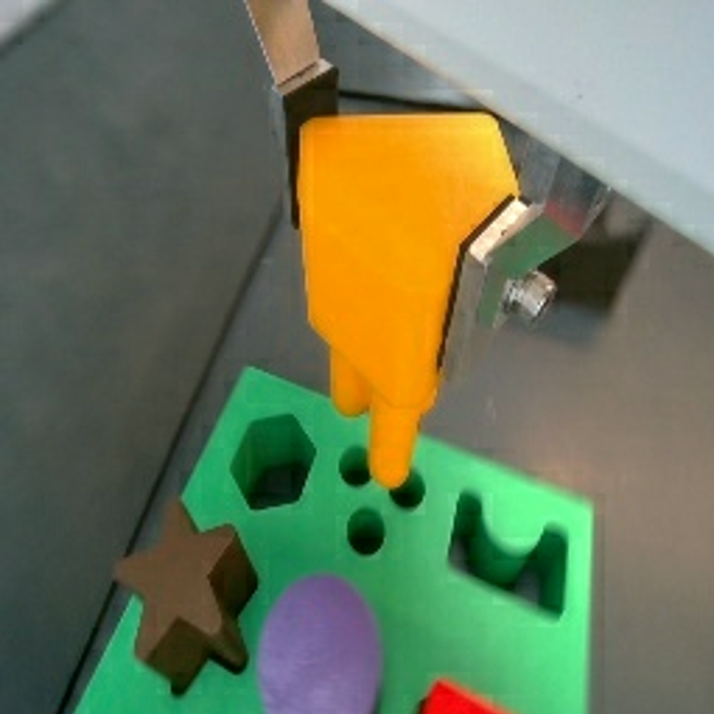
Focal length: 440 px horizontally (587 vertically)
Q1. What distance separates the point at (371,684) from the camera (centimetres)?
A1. 16.8 centimetres

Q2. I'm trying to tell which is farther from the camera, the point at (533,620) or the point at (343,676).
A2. The point at (533,620)

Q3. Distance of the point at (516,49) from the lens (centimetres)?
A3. 7.1 centimetres

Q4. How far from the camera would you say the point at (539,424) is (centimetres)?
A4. 33.8 centimetres

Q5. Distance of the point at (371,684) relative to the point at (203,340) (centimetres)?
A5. 25.8 centimetres

